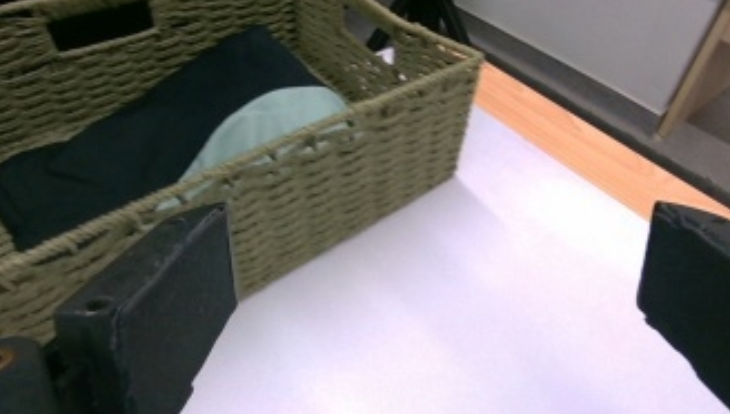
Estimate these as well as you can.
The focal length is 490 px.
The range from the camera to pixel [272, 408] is 288mm.
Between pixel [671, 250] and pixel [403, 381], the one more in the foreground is pixel [671, 250].
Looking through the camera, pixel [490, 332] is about 317mm away.
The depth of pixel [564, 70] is 1502mm.
